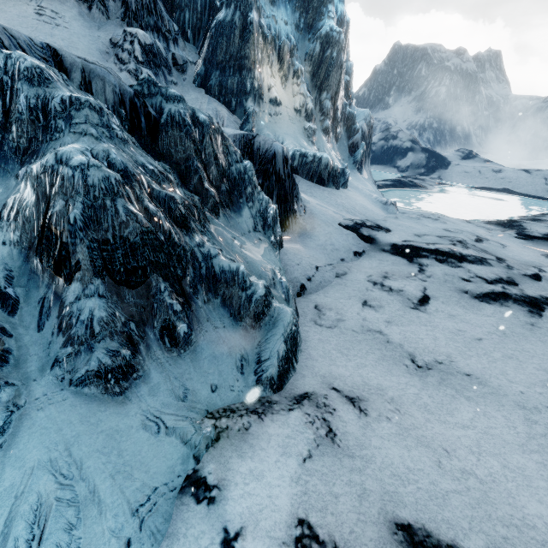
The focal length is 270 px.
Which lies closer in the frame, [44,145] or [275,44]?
[44,145]

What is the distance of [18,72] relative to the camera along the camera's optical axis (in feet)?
12.8

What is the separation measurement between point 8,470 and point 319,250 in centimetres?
804

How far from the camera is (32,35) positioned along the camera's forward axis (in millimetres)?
10195

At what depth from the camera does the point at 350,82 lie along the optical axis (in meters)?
21.3

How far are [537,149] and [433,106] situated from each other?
29.1 metres

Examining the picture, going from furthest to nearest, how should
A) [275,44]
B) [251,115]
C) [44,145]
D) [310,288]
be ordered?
[275,44]
[251,115]
[310,288]
[44,145]

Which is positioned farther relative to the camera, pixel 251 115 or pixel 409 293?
pixel 251 115

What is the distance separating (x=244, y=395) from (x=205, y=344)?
953 millimetres

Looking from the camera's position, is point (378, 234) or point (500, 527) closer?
point (500, 527)

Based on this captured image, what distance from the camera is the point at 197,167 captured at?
590cm

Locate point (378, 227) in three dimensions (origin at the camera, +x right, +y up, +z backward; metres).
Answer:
(4.35, 1.95, -11.47)

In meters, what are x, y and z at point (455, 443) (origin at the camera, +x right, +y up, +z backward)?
(2.58, -2.40, -3.88)

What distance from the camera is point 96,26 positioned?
1234 cm

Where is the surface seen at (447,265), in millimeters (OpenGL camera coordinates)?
(5557, 288, -8781)

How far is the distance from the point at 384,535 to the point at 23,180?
5871 millimetres

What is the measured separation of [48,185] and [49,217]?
44 cm

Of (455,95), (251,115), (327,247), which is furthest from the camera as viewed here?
(455,95)

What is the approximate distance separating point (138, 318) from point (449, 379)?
17.3 feet

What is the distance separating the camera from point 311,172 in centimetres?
1333

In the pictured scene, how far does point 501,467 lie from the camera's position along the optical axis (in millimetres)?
3639

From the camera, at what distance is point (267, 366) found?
13.8 ft

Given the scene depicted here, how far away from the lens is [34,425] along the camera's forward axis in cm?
277
